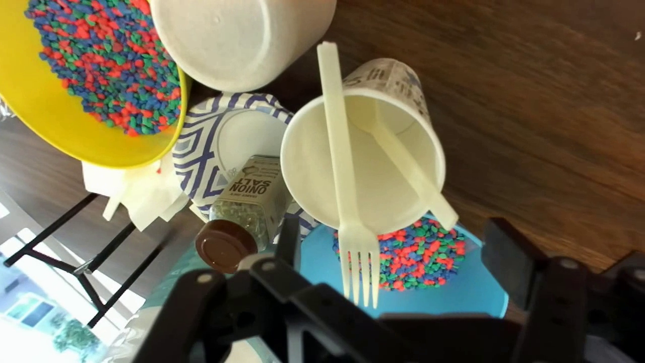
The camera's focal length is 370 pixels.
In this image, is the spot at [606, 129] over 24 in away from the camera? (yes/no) No.
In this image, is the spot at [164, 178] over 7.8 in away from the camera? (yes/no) Yes.
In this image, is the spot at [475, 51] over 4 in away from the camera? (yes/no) Yes.
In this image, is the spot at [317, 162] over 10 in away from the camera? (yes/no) No.
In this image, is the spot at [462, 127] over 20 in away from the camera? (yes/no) No.
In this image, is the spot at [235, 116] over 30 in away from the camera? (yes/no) No.
